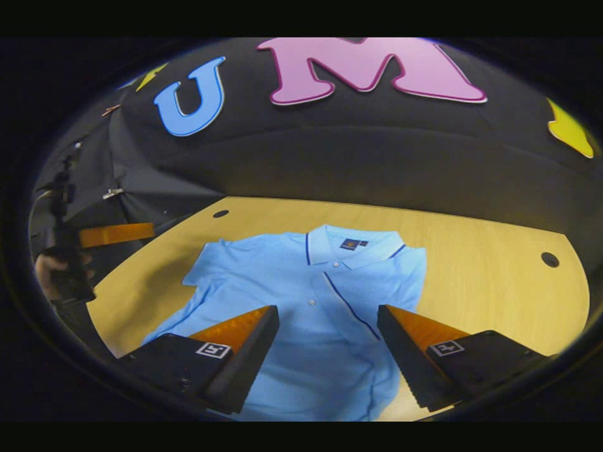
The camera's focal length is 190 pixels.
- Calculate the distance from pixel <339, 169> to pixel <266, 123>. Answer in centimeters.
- 19.9 centimeters
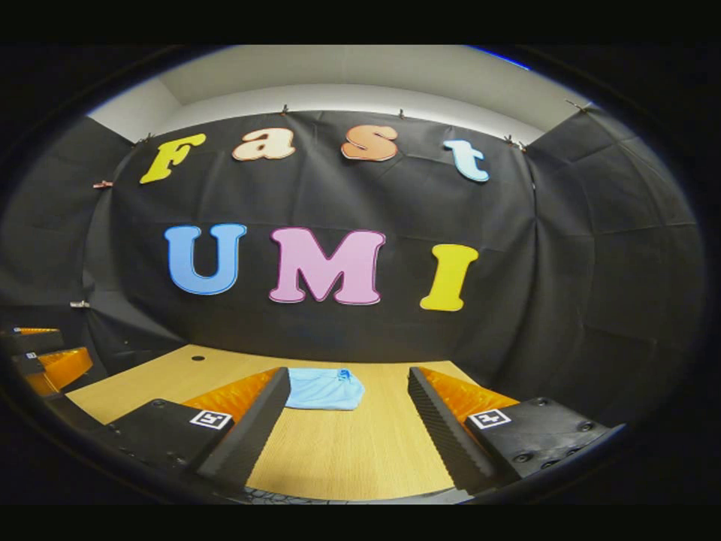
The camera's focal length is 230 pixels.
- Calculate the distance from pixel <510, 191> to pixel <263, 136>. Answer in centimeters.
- 101.3 centimeters
